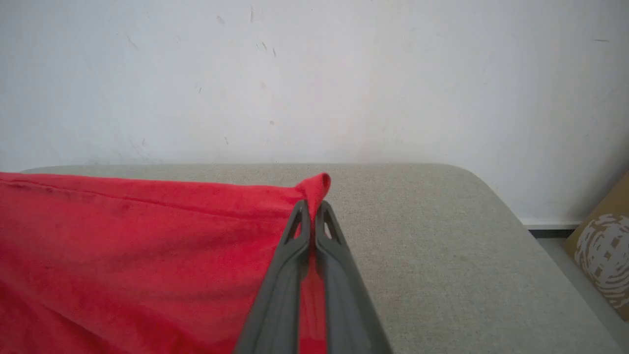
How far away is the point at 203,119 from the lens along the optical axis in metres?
0.59

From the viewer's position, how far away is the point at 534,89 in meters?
0.51

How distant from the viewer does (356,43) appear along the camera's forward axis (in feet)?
1.56

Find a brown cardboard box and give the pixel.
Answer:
[604,250]

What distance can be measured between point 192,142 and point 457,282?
62.9cm

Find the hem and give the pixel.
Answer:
(314, 189)

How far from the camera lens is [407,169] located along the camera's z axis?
0.49 meters

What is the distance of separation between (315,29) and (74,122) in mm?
654

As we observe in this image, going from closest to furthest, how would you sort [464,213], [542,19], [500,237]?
[500,237], [464,213], [542,19]

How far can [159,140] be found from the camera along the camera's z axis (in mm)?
628

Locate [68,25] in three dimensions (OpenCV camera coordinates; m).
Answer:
(-0.508, -0.311, 0.474)

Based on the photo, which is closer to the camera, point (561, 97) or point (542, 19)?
point (542, 19)

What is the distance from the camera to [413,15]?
442 millimetres

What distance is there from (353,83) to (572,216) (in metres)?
0.82

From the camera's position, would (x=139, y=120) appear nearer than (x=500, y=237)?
No

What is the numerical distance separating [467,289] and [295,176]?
31.0 cm

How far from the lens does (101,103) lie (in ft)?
1.89

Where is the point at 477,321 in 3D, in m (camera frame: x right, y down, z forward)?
(0.170, 0.150, 0.243)

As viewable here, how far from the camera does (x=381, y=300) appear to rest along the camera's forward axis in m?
0.26
